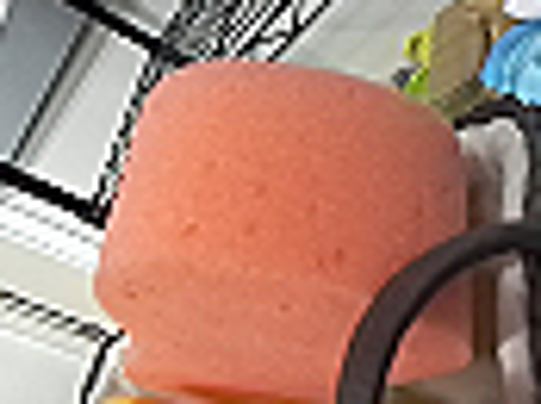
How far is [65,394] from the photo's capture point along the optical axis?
283.4 centimetres

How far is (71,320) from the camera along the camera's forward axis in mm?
2877

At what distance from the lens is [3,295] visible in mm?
2734

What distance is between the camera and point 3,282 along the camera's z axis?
8.860 ft

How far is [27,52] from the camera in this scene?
3.192 feet

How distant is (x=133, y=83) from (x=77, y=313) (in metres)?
2.16

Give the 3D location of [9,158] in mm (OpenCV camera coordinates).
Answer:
(-635, -106, 1286)

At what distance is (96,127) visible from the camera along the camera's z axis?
46.98 inches

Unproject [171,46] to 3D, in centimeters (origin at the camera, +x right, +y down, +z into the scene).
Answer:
(-15.4, -24.1, 82.5)

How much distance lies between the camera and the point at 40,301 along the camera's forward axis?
2.81 metres

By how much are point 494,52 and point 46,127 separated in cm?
99.0

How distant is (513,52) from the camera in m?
0.53

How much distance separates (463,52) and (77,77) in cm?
73.8

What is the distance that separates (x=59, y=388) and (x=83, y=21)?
243.9 cm

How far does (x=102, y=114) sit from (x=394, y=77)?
2.038ft

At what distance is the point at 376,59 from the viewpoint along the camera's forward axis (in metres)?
0.90

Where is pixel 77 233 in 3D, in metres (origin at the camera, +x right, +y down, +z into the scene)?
(-0.595, 0.096, 1.653)
